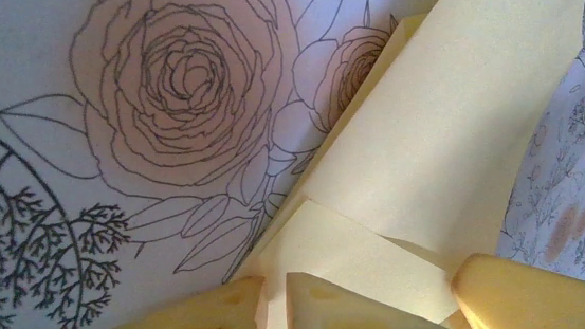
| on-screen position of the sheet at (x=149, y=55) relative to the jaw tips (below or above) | Above. |
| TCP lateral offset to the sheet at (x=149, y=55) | 0.8 inches left. |
